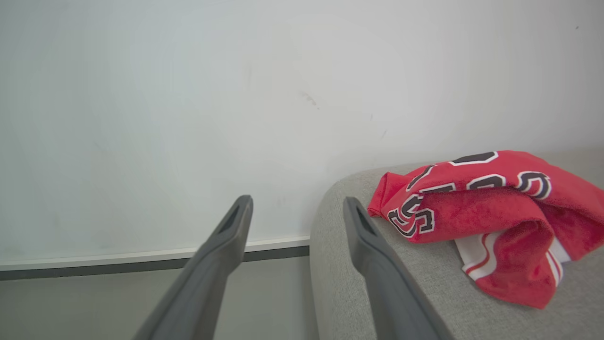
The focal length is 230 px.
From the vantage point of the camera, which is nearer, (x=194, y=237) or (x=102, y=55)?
(x=102, y=55)

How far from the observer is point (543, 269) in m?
0.151

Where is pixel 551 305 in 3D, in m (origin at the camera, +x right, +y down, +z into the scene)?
(0.187, 0.087, 0.158)

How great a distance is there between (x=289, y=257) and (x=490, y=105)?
0.605 meters

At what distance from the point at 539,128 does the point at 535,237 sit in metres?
0.553

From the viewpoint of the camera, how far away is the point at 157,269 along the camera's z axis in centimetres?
63.9

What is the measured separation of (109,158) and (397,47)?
60.3 centimetres

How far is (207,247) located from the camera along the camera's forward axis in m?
0.077

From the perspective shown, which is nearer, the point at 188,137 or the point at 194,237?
the point at 188,137

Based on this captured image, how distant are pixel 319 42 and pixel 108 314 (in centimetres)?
76.2

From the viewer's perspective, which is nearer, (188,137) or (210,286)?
(210,286)

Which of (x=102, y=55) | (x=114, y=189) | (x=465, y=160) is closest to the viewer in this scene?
(x=465, y=160)

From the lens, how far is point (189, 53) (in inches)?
15.01

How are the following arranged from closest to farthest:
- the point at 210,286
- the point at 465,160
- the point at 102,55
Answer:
the point at 210,286 → the point at 465,160 → the point at 102,55

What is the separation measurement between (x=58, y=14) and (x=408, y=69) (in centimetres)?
59.3

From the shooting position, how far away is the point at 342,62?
40.9 cm

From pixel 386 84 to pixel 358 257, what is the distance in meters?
0.439

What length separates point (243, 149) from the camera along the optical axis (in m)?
0.481

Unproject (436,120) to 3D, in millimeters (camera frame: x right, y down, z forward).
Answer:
(287, -143, 480)

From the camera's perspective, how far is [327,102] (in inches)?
17.51

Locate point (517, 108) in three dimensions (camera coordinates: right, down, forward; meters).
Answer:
(0.469, -0.172, 0.475)

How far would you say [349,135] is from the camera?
484 millimetres

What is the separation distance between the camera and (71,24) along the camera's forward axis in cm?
34.1
